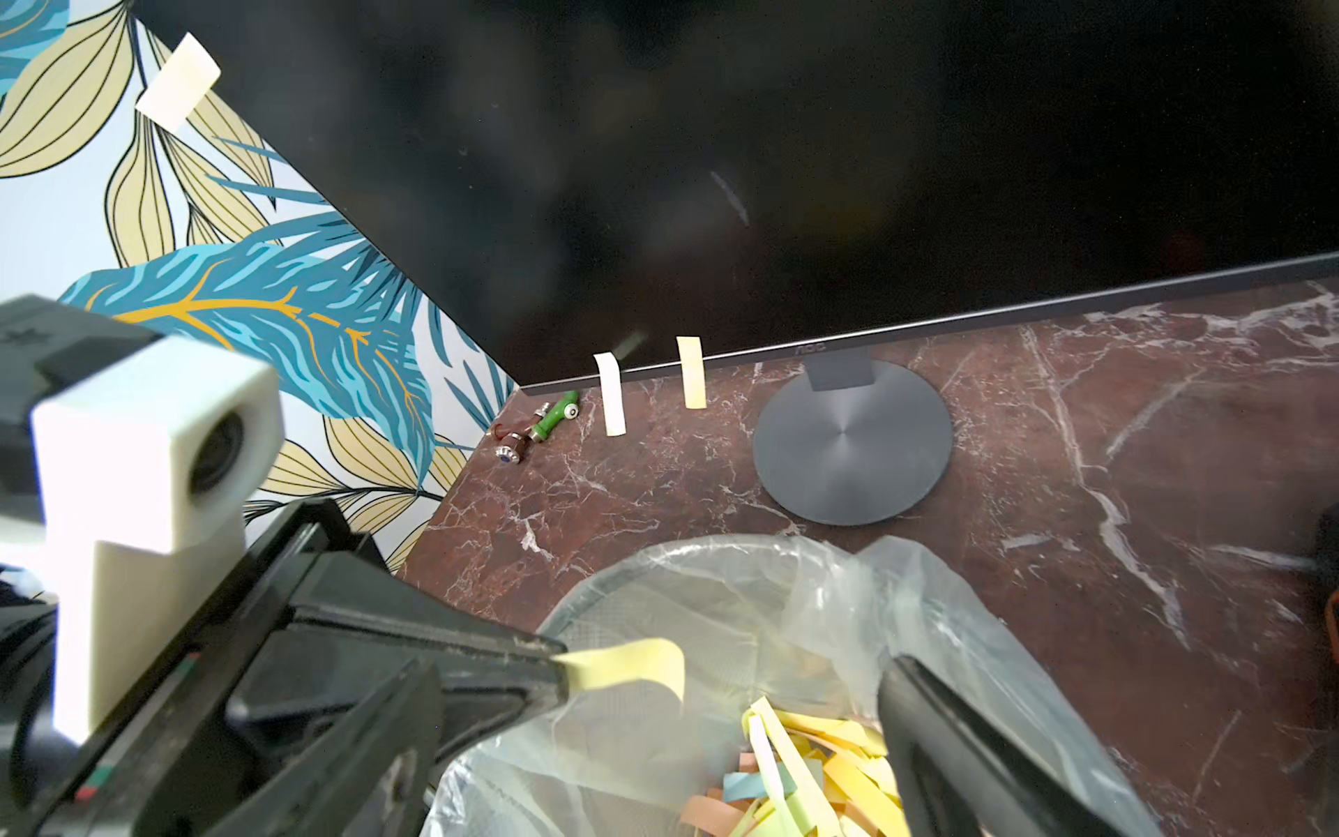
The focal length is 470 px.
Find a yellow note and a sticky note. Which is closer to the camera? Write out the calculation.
Yellow note: pixel (648, 658), depth ≈ 13.8 cm
Sticky note: pixel (188, 74), depth ≈ 28.6 cm
Comparison: 13.8 < 28.6
Answer: yellow note
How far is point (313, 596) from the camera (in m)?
0.134
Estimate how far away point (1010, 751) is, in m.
0.068
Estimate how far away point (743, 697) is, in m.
0.312
